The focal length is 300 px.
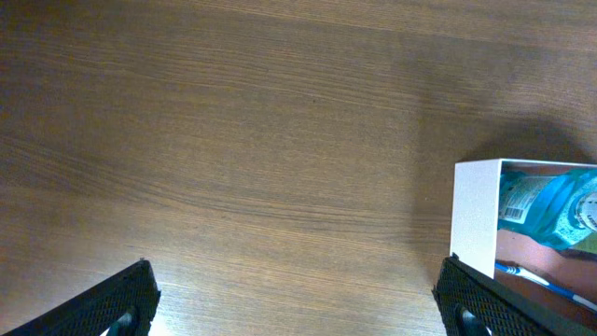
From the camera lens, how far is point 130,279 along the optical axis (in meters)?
0.08

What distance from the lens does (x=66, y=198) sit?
0.41 metres

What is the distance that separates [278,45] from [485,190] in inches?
12.02

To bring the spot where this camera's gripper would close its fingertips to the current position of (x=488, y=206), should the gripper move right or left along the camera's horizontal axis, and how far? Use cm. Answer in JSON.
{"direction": "right", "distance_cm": 19.3}

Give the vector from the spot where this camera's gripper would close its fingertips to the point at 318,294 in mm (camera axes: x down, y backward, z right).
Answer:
(128, -296, 25)

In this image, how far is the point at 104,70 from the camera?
0.41m

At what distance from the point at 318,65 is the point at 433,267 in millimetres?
301

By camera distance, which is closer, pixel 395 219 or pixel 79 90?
pixel 395 219

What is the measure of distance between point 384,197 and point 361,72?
16.6 cm

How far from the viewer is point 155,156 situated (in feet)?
1.33

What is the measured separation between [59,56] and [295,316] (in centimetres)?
48.1

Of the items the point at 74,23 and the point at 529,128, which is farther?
the point at 74,23

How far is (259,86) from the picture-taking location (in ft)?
1.32

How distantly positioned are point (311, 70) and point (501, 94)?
249mm

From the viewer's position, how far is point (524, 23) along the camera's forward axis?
391mm

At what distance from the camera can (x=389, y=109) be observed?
39.5 cm

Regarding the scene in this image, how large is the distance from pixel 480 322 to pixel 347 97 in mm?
350

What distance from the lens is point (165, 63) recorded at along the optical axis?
41.1 cm

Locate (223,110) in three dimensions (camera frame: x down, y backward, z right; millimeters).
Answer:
(-78, -405, -102)

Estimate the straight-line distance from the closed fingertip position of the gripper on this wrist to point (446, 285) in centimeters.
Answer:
4.5

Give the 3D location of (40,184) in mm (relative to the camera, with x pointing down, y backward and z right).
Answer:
(21, -413, -358)

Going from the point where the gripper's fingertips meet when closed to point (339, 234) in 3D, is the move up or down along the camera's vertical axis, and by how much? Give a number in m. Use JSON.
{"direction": "down", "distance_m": 0.051}

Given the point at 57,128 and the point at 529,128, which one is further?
the point at 57,128

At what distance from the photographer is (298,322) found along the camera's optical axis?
0.39m

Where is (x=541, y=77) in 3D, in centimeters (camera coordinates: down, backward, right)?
(-11.8, -38.7, 31.2)
